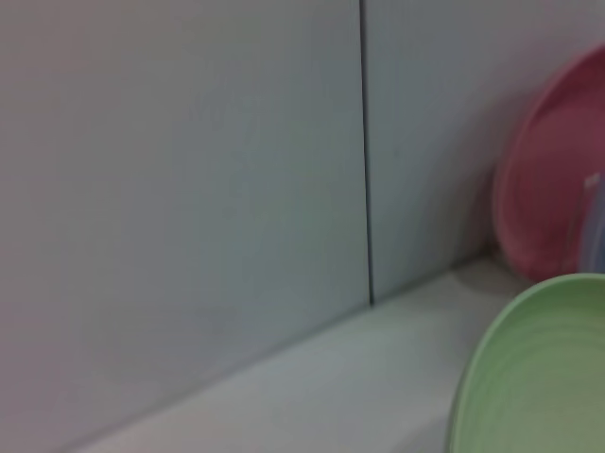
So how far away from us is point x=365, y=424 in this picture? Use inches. 15.9in
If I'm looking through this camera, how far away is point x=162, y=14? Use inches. 12.0in
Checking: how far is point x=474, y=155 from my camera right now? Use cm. 48.1cm
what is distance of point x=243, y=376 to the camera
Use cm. 44.9cm
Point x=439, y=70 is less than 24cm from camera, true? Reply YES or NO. NO
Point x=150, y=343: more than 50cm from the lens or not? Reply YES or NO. NO
